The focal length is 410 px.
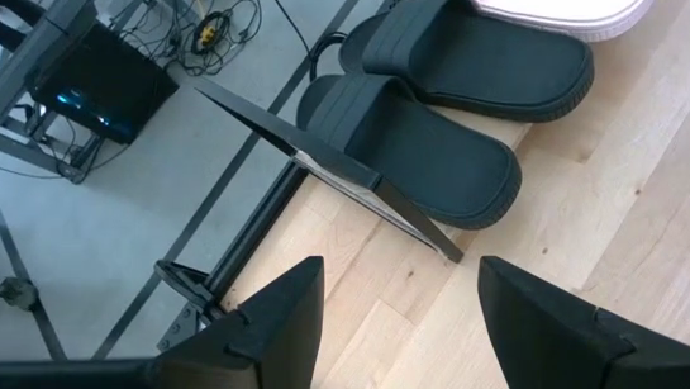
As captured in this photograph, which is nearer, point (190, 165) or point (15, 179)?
point (190, 165)

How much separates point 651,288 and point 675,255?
1.20 inches

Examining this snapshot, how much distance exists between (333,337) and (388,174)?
168 millimetres

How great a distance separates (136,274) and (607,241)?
2065 millimetres

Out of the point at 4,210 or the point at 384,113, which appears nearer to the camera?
the point at 384,113

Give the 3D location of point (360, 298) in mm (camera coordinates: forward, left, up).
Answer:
(394, -15, -101)

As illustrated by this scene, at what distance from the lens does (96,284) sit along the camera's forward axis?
6.814 ft

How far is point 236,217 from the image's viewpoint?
70.55 inches

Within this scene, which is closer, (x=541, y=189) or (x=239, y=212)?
(x=541, y=189)

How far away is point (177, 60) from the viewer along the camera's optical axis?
2534mm

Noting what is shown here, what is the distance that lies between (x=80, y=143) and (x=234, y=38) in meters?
1.181

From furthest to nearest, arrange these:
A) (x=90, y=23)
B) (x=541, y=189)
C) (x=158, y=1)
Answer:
(x=158, y=1), (x=90, y=23), (x=541, y=189)

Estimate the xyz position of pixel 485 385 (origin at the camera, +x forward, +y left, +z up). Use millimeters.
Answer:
(312, -111, -151)

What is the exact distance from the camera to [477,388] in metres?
0.314

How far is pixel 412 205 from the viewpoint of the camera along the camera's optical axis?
0.254m

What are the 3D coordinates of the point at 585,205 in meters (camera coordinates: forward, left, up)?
(0.328, -0.200, -0.009)

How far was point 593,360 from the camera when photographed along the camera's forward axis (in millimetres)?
59

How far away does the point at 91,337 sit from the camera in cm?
193.7

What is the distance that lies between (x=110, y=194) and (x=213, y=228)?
889 mm

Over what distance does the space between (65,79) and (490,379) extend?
7.844 feet

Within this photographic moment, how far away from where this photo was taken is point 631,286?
291 millimetres

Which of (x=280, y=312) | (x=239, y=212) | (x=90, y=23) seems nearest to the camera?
(x=280, y=312)

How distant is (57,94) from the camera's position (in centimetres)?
207.3
